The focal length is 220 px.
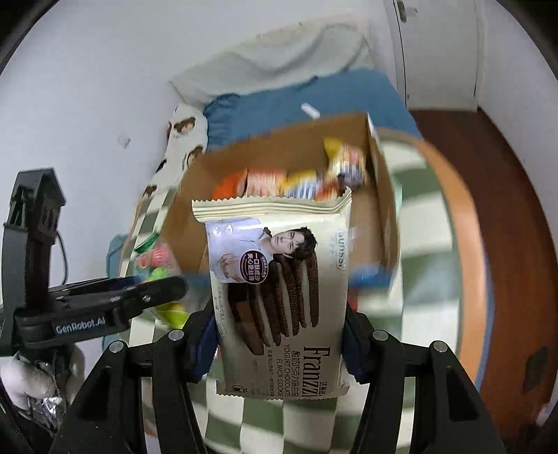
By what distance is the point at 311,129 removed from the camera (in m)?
0.31

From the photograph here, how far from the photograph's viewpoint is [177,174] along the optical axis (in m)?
1.14

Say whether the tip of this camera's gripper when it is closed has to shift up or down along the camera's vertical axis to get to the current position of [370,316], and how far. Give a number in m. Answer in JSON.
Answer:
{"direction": "down", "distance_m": 0.064}

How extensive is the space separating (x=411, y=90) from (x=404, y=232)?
1754 mm

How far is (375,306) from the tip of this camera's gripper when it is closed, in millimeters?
173

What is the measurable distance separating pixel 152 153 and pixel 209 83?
693 mm

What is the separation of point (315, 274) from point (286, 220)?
25 mm

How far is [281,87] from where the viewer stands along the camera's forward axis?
124.4 centimetres

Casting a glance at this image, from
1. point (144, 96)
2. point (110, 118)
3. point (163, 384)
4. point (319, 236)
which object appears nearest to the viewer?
point (163, 384)

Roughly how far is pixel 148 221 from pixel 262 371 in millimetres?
579

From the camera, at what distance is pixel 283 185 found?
1.230ft

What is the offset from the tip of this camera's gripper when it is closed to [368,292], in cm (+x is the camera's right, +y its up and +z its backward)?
(11.4, -3.4, -12.1)

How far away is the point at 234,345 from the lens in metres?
0.09

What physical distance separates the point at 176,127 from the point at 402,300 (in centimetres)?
153.7

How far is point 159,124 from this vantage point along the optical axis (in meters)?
1.21

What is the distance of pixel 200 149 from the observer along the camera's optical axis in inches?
46.75

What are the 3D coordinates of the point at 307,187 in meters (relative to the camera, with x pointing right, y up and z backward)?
(0.047, 0.078, -0.332)

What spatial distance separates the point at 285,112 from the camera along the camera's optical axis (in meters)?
1.10

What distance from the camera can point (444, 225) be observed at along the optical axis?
0.22m

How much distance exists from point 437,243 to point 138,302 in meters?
0.32

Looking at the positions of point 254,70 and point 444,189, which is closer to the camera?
point 444,189

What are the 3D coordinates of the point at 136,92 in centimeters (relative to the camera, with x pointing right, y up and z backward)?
(-95.3, 97.4, -97.1)

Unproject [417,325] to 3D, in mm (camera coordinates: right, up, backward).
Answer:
(169, -107, -203)

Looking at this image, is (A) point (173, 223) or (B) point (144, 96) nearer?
(A) point (173, 223)

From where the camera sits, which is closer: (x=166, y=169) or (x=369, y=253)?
(x=369, y=253)

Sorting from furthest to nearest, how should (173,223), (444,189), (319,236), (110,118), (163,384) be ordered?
(110,118) > (173,223) > (444,189) > (319,236) > (163,384)

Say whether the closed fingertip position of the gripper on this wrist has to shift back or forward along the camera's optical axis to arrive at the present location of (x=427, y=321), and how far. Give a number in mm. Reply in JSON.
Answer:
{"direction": "forward", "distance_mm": 68}
